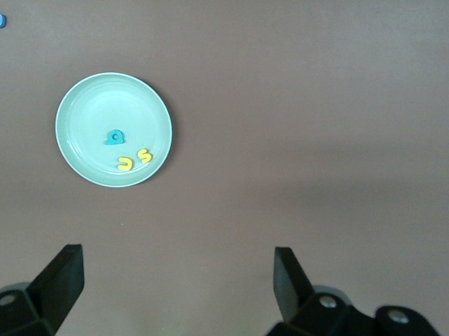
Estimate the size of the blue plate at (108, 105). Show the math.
True span ≈ 19.8 cm
Edge pixels: (55, 130), (171, 130)
Apparent span = 171 − 55 = 116 px
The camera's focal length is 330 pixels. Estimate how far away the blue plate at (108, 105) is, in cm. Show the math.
Distance = focal length × true span ÷ apparent span = 330 × 19.8 ÷ 116 = 56.3 cm
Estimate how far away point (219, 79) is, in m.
0.562
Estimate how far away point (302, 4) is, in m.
0.538
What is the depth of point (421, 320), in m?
0.094
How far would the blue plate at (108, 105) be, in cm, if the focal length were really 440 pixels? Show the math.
Distance = focal length × true span ÷ apparent span = 440 × 19.8 ÷ 116 = 75.1 cm
